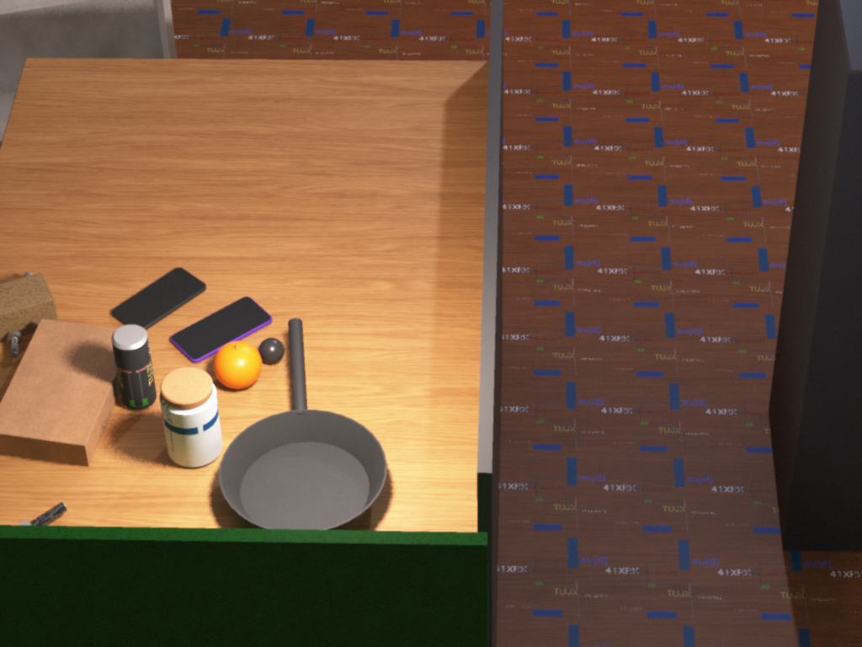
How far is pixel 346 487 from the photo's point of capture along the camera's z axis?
314.9cm

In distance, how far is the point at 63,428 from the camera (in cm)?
318.9

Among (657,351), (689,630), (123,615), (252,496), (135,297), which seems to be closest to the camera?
(123,615)

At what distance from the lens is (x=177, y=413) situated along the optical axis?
3108 mm

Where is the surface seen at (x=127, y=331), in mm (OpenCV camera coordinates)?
(-444, 12, 3205)

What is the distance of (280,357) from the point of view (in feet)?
10.911

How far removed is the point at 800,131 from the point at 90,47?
1559mm

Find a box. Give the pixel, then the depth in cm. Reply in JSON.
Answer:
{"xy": [61, 394], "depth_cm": 323.9}

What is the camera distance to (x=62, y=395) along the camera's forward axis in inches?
127.47

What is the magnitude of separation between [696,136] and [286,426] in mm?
1883

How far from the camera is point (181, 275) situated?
11.413 ft

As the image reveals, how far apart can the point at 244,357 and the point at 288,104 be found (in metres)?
0.694

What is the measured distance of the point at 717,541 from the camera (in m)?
3.970

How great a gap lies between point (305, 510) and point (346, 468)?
98 millimetres

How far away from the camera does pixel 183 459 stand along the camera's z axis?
3.173 meters

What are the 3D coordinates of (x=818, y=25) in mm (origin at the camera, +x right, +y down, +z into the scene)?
(627, -481, 3543)

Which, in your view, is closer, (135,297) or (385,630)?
(385,630)

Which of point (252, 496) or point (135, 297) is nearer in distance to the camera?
point (252, 496)
